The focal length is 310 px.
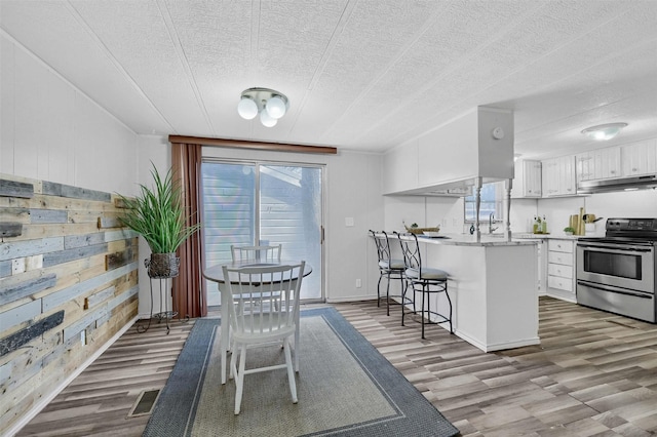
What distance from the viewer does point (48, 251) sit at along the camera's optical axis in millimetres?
2117

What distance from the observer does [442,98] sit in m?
2.73

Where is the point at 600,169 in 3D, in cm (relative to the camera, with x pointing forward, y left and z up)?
(450, -399, 72)

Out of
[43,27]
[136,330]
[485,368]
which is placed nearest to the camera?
[43,27]

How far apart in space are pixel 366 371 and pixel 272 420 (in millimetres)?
872

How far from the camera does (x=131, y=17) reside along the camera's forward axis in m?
1.64

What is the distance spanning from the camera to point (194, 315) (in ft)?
12.7

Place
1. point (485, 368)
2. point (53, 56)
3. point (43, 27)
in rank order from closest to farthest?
point (43, 27) → point (53, 56) → point (485, 368)

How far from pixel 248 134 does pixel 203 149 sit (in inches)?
27.5

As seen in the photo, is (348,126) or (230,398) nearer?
(230,398)

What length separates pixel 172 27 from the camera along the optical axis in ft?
5.66

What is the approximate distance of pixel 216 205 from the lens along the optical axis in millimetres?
4188

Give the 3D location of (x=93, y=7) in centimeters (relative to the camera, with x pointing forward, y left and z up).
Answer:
(156, 120, 108)

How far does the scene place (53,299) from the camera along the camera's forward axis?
7.06ft

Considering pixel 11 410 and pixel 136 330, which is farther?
pixel 136 330

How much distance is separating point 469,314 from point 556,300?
2632 mm

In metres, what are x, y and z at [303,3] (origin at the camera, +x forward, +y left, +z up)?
(1.54, 0.13, 1.08)

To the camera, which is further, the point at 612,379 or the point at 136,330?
the point at 136,330

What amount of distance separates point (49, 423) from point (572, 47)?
398 centimetres

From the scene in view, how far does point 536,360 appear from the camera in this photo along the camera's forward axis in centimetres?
265

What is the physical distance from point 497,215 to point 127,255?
564 cm

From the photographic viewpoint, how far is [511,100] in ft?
8.96

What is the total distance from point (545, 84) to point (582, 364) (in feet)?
7.66
